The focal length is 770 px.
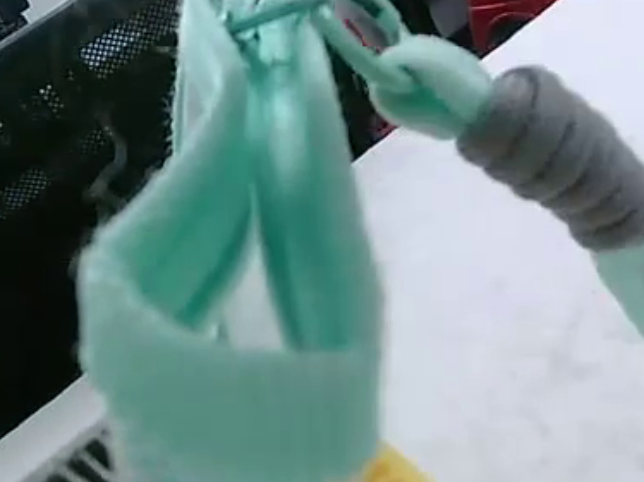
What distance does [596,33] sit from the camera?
528mm

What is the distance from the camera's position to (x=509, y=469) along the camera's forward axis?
0.282 m

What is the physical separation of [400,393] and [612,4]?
34.6cm

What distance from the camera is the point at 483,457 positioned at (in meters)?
0.292

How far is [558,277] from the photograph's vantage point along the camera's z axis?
0.353 m

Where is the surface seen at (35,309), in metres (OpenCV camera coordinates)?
(-0.229, 0.055, 0.606)

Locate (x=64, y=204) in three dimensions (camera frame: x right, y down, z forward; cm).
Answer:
(-19.9, -2.8, 58.8)

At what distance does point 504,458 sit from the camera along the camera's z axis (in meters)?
0.287

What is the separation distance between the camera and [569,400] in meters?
0.293

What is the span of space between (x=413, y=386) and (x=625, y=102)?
0.214 metres

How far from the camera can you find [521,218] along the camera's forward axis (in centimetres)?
40.4

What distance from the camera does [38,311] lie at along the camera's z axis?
1.994 ft

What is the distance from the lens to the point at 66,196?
586mm

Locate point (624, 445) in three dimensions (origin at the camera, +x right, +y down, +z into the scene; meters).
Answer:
(0.100, 0.068, 0.264)

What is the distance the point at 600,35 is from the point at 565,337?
0.278m
